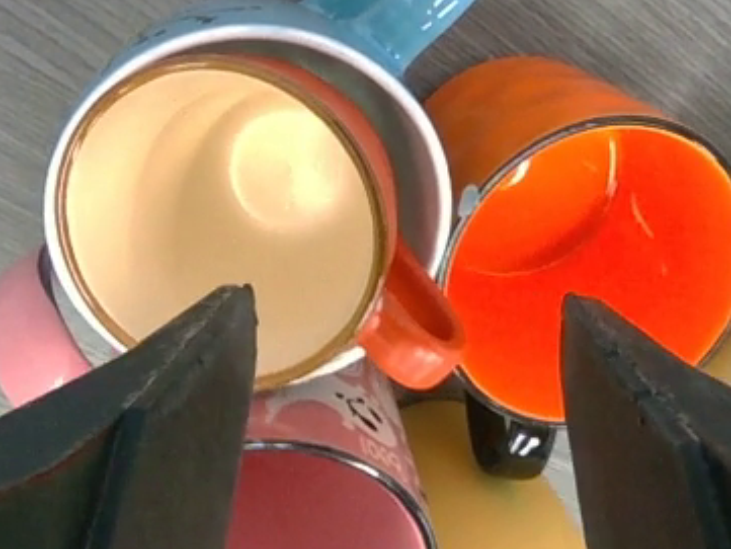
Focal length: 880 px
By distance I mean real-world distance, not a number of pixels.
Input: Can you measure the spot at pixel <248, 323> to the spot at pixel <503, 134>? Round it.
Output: 0.10 metres
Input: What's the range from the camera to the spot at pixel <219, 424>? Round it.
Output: 0.13 metres
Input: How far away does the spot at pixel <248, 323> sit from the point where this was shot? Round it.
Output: 0.15 metres
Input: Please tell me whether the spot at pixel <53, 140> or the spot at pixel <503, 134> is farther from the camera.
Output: the spot at pixel <53, 140>
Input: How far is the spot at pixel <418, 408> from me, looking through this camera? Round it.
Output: 0.31 metres
